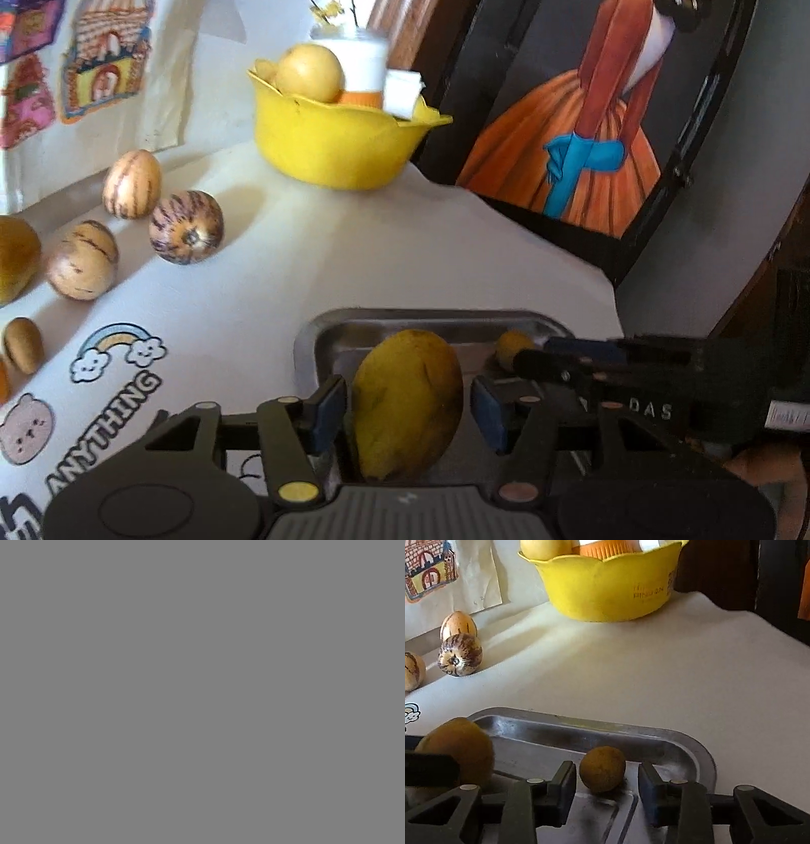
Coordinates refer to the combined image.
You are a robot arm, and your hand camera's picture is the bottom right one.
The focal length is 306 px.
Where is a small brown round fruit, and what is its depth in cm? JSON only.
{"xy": [602, 768], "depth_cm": 16.8}
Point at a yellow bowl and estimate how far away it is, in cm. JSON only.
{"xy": [604, 594], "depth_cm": 32.3}
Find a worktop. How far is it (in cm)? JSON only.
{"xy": [685, 680], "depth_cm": 26.7}
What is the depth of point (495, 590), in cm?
41.2
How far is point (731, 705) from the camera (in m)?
0.232
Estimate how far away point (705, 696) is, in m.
0.246
